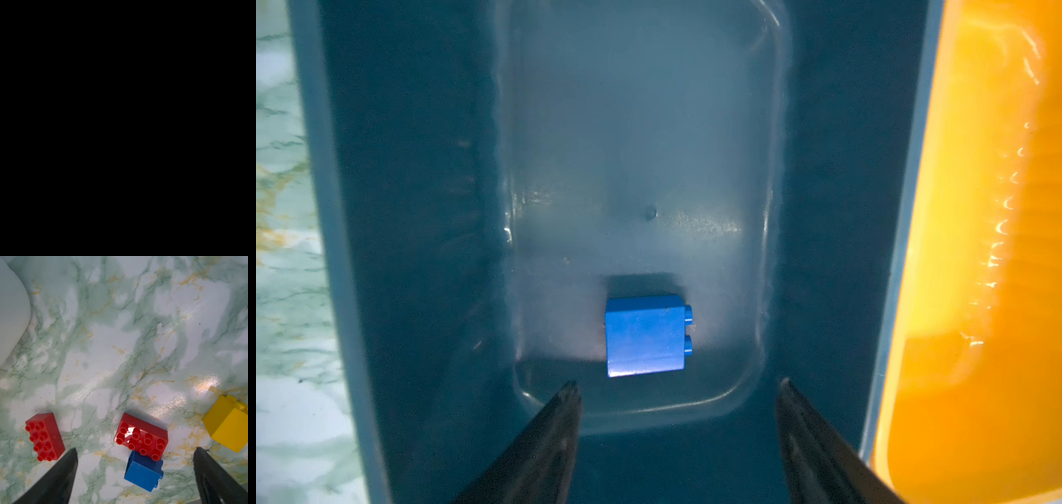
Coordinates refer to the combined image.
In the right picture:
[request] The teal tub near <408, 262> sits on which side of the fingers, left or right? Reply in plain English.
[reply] For alignment with the teal tub near <408, 262>, the direction of travel is left.
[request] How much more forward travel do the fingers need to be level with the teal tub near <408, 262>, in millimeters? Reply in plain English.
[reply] Looking down the gripper's axis, the fingertips are behind the teal tub near <408, 262> by 11 mm.
